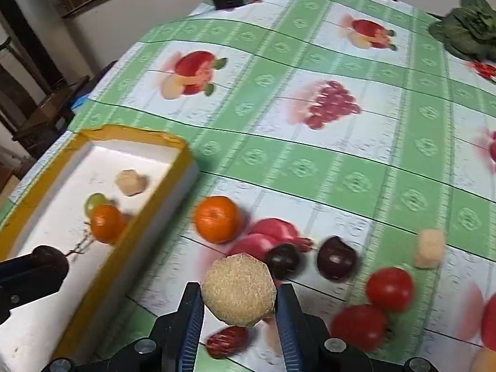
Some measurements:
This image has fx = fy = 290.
Operator: Pushing the coarse tan ball in a straight line until it touches the beige cube near (431, 242): which way does the coarse tan ball travel in the camera's view, left or right?
Robot: right
Operator: If the beige cube near (431, 242) were pushed straight away from the coarse tan ball, which way would it move from the camera's view, right or left?
Robot: right
Operator: Reading the photo row by row from the bottom, which of the coarse tan ball or the orange near (218, 219) would you reach first?
Robot: the coarse tan ball
